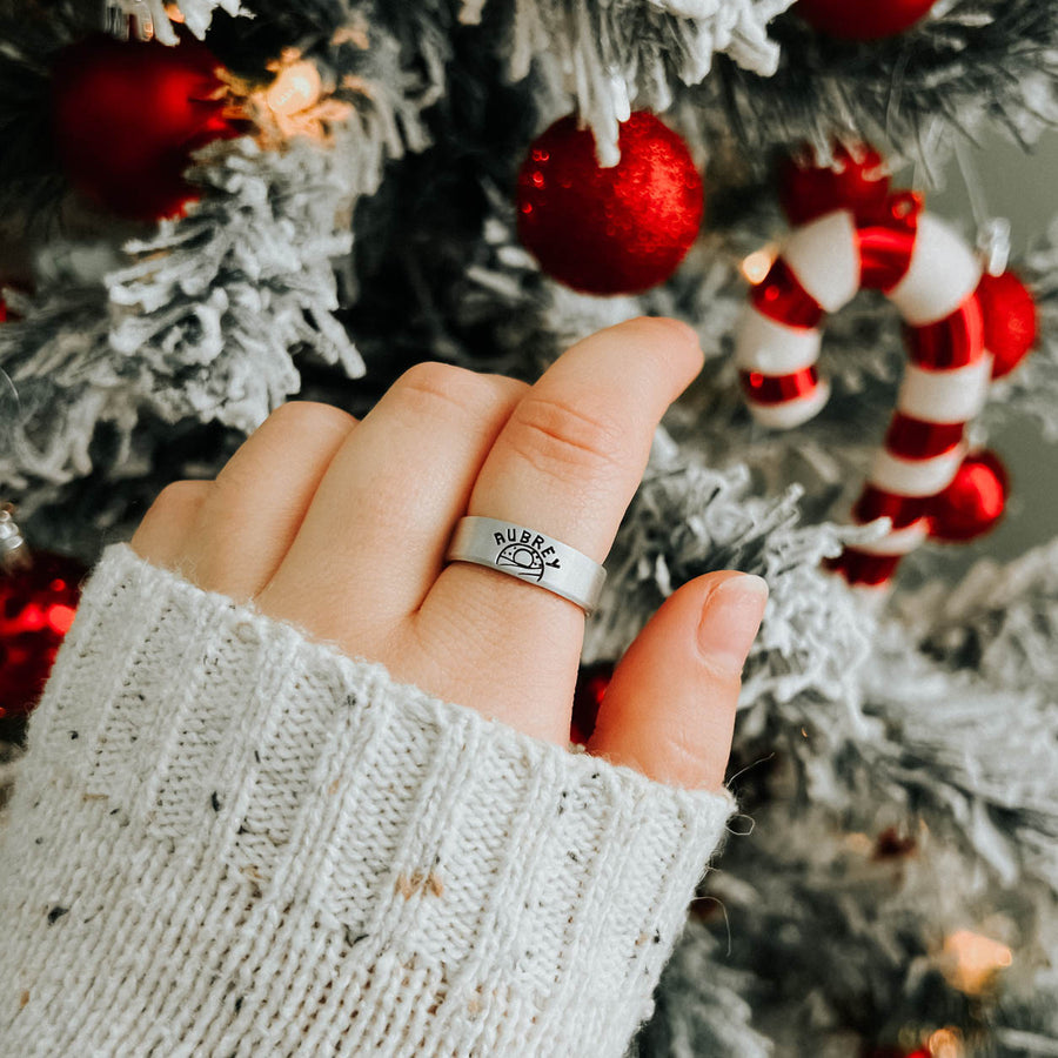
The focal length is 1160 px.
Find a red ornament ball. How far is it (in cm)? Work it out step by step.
Pixel: (134, 121)
Opposite edges: (127, 215), (139, 41)
Apparent size = √((139 − 127)² + (215 − 41)²) = 174 px
Real size ≈ 5.1 cm
Depth = focal length × real size / apparent size = 1160 × 5.1 / 174 = 34.0 cm
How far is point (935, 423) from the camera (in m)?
0.426
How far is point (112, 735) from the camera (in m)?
0.314
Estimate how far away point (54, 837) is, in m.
0.310
